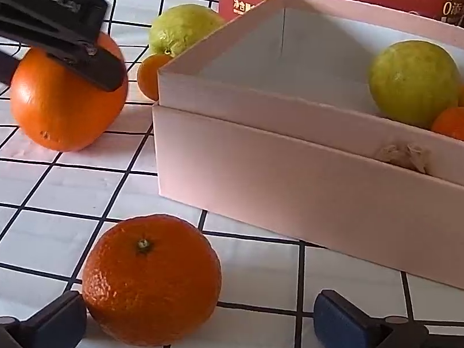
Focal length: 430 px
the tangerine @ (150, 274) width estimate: 0.046 metres
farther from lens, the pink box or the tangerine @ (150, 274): The pink box
